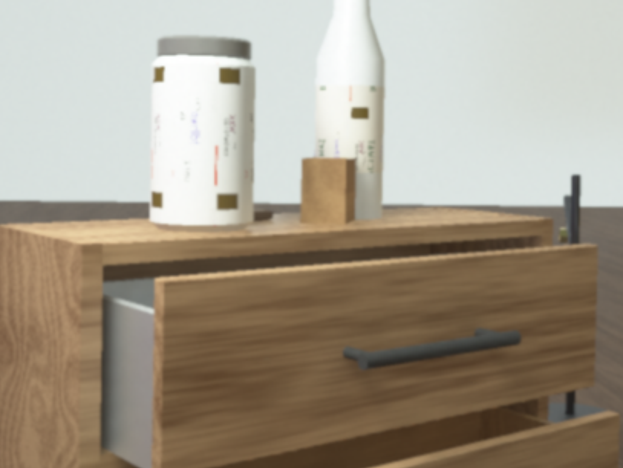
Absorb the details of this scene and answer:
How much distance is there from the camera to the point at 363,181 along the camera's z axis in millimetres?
916

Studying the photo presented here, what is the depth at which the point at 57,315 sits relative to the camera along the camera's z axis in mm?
735

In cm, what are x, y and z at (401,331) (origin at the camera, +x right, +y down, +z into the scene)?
(6.5, 6.9, 76.9)

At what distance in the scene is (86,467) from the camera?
2.350 feet

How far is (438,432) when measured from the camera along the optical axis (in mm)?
972

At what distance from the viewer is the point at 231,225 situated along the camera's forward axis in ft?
2.60

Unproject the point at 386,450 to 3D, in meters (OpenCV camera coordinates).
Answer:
(0.065, 0.187, 0.938)

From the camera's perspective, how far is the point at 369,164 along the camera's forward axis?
36.13 inches

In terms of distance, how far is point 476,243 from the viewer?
101.8 centimetres

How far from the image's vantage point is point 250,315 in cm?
69.4

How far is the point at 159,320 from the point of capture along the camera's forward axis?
26.07 inches

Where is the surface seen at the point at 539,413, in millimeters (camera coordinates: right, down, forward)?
(206, 163, 964)
